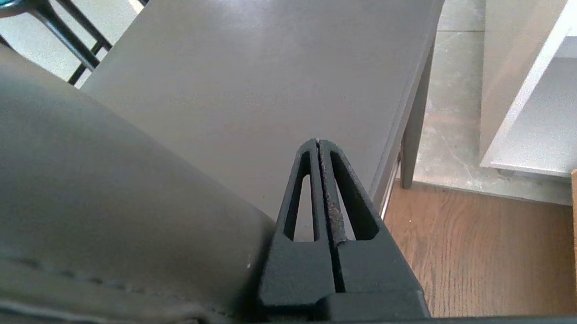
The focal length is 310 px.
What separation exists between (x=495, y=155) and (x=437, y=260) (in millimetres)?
267

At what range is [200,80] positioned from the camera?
34.9 centimetres

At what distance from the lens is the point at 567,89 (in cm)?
69.7

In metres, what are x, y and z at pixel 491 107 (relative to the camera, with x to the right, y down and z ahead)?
(0.480, -0.128, 0.716)

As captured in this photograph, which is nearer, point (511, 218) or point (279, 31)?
point (279, 31)

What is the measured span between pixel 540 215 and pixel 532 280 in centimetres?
15.1

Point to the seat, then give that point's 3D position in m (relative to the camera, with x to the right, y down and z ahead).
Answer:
(253,82), at (-0.037, -0.084, 0.324)

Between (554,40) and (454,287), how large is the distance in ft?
1.668

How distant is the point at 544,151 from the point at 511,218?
0.168m

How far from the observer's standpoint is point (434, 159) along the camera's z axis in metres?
0.825

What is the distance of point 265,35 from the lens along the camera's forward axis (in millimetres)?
359

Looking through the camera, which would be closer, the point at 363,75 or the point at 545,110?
the point at 363,75

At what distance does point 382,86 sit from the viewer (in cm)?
27.8

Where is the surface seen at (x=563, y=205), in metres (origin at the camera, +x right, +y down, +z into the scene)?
(0.628, 0.099, 0.687)

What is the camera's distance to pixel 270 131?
0.283 meters

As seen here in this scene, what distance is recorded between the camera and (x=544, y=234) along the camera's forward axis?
0.668 meters

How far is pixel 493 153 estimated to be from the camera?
65.7cm

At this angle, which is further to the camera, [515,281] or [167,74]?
[515,281]
